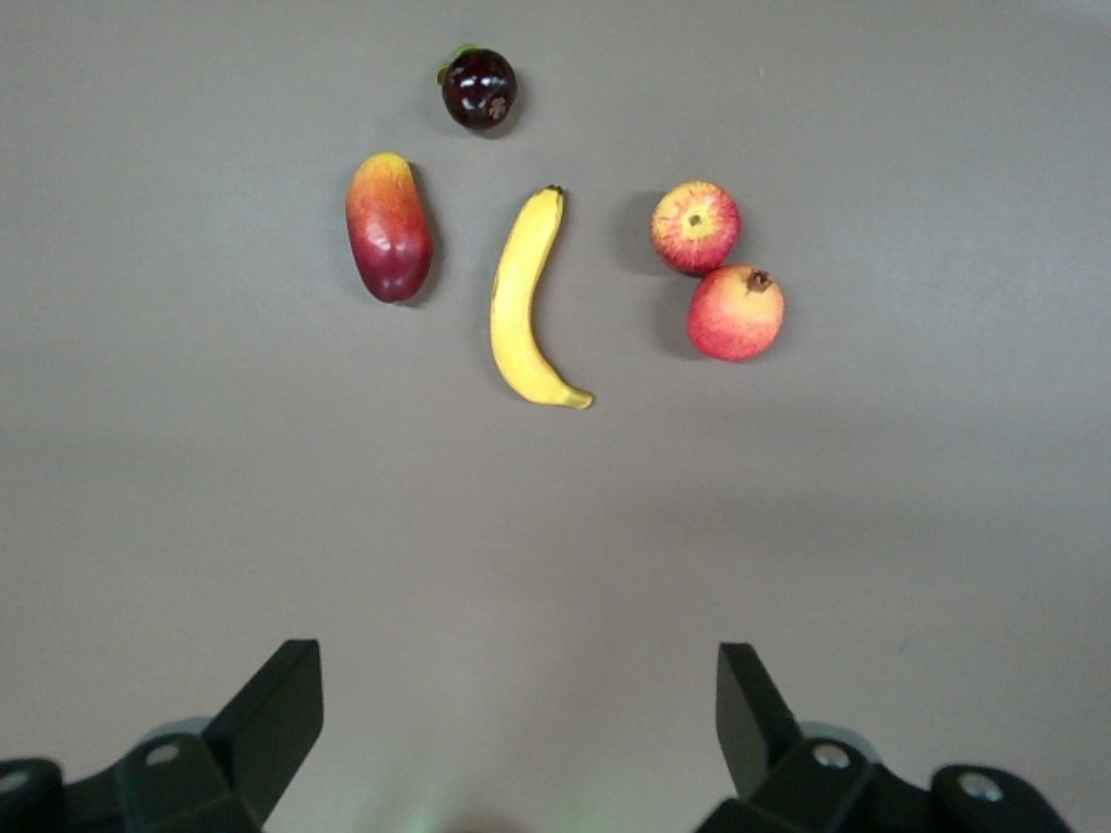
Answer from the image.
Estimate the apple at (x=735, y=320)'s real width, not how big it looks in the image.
Approximately 0.072 m.
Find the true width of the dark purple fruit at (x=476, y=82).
Approximately 0.058 m.
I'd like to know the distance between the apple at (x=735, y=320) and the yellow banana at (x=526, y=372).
Approximately 0.178 m.
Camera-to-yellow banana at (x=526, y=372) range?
Approximately 0.580 m.
